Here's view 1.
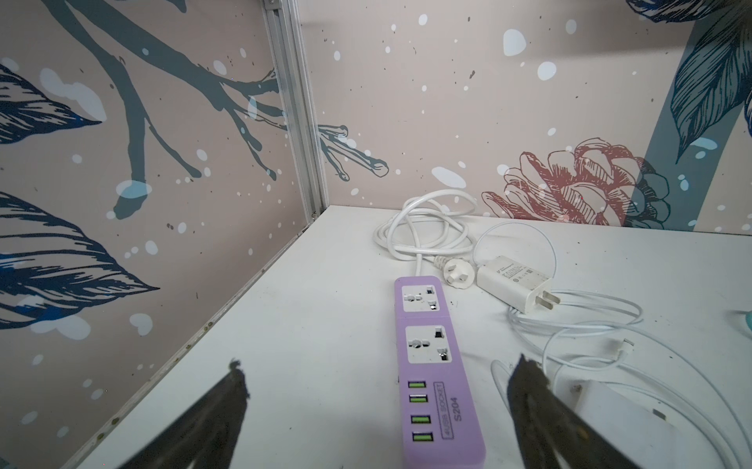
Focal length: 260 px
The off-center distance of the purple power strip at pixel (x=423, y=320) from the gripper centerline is 4.6 cm to the right.
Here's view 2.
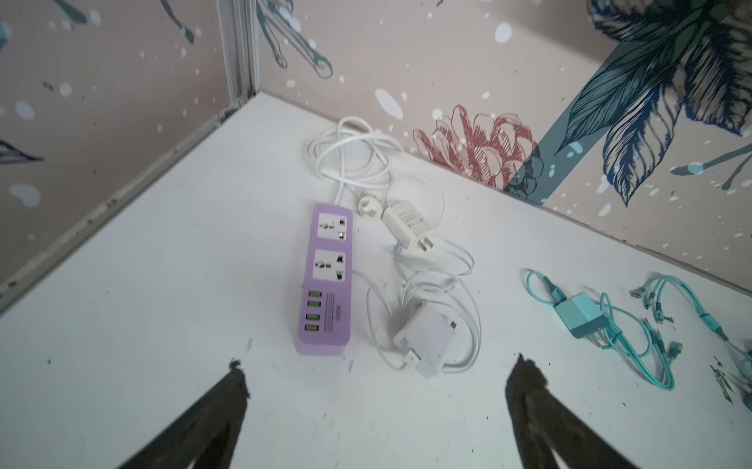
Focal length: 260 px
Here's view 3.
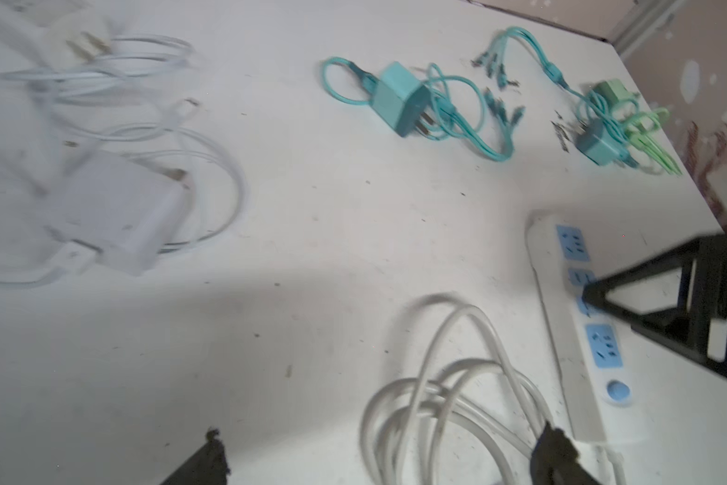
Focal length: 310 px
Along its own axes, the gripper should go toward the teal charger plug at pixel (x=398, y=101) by 2.3 cm to the right and 9.0 cm up.
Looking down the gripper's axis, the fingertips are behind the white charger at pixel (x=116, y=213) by 9.9 cm.
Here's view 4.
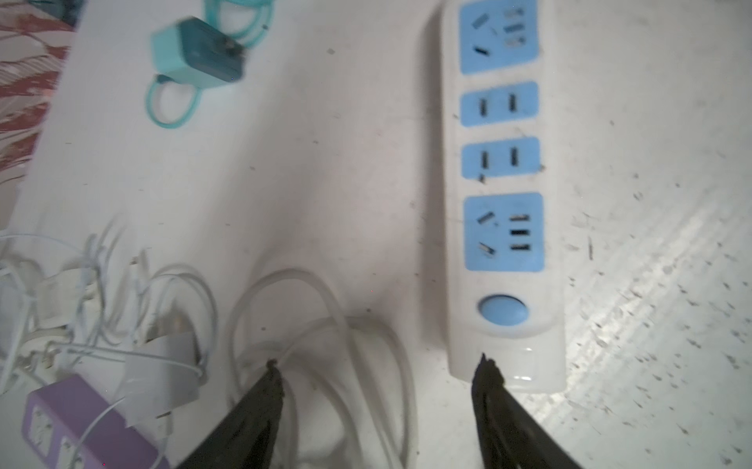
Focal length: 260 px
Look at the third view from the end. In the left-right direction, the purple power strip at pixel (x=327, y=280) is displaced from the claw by 4.6 cm to the left.
